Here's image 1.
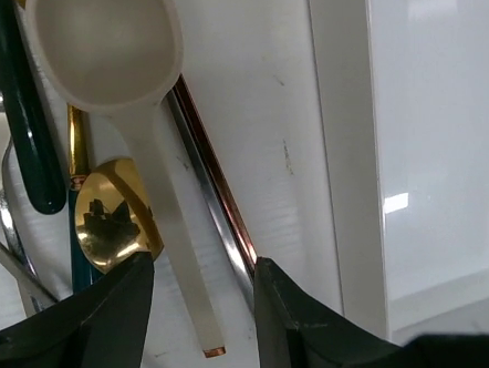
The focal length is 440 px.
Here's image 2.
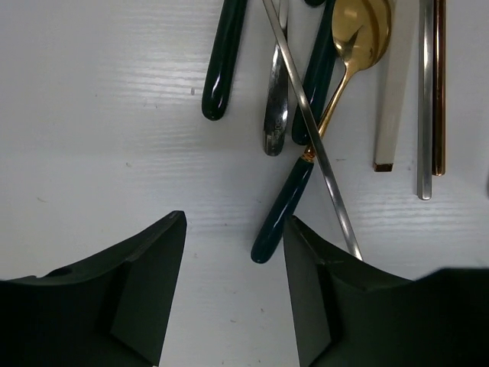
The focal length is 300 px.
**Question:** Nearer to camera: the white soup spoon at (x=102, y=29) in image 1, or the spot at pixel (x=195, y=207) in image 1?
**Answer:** the white soup spoon at (x=102, y=29) in image 1

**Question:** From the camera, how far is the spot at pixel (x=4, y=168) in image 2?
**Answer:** 199 millimetres

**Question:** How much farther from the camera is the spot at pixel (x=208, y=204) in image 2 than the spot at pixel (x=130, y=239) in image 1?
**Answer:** 37 millimetres

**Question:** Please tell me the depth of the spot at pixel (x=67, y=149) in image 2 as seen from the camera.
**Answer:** 194 millimetres

